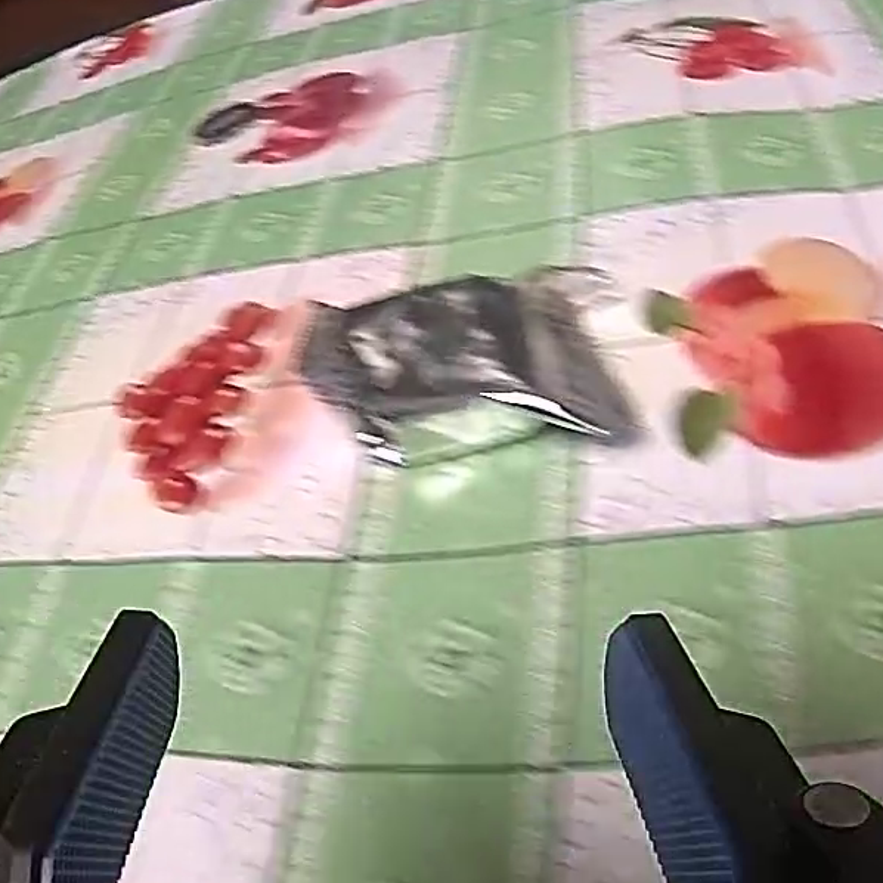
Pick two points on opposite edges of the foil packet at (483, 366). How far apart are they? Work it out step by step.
Physical size ≈ 8.4 cm
Edges: (306, 385), (598, 354)
Size in the image = √((598 − 306)² + (385 − 354)²) = 294 px
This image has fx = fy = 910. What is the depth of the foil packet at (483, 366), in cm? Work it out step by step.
Distance = focal length × physical size / size in the image = 910 × 8.4 / 294 = 26.0 cm
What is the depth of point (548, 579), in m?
0.21
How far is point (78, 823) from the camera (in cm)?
7.7
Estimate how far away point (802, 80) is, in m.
0.34
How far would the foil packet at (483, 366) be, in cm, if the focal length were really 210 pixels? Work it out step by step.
Distance = focal length × physical size / size in the image = 210 × 8.4 / 294 = 6.0 cm
